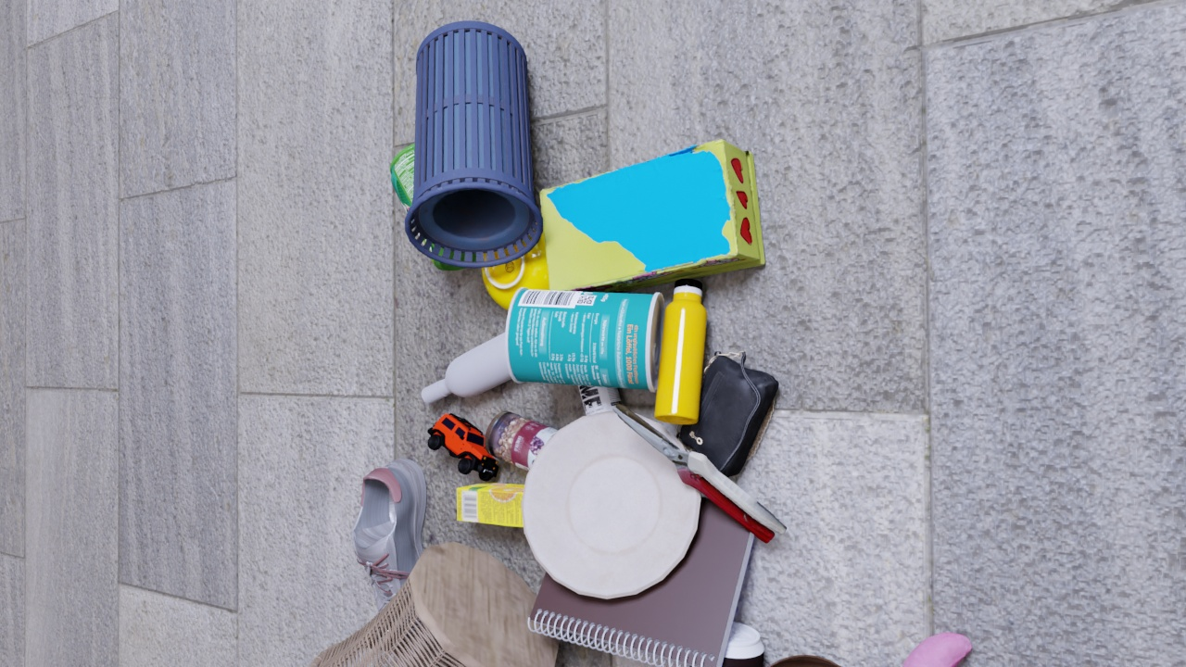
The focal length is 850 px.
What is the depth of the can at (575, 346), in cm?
86.5
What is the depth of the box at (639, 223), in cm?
87.9
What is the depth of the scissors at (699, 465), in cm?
82.4
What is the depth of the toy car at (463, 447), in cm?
102.1
